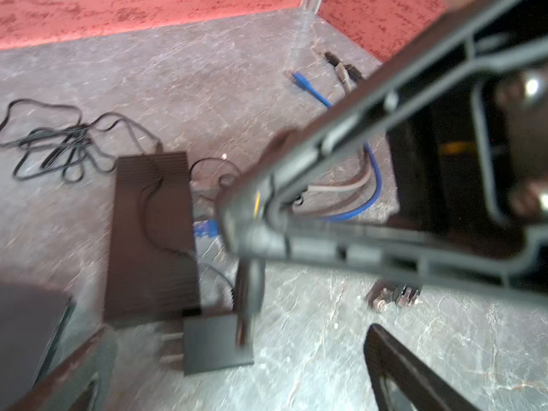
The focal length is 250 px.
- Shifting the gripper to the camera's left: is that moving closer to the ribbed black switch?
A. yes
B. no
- A
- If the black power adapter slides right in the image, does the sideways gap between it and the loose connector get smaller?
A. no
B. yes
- B
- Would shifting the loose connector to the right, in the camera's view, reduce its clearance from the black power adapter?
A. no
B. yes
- A
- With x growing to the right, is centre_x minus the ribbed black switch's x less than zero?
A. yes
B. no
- B
